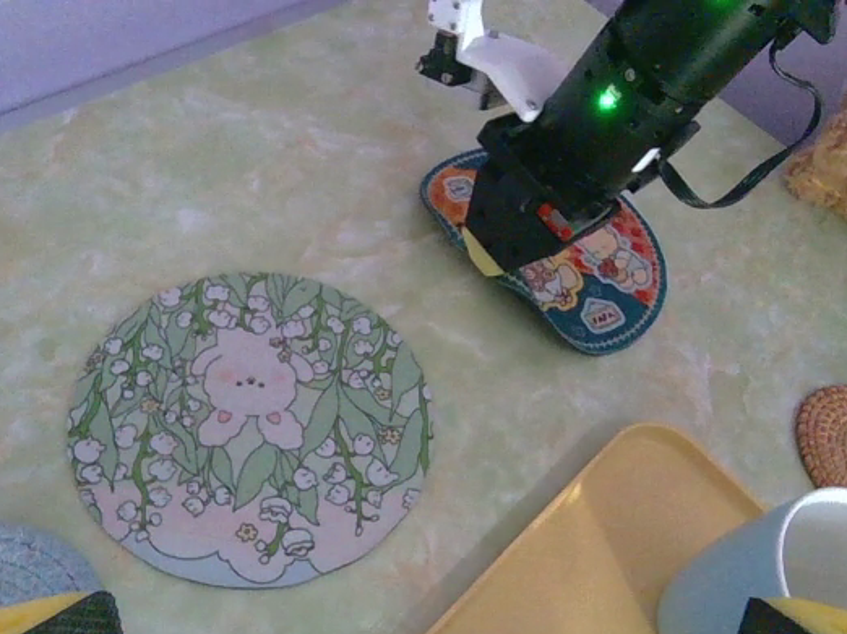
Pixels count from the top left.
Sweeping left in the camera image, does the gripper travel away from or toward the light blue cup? away from
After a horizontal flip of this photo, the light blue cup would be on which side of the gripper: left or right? left
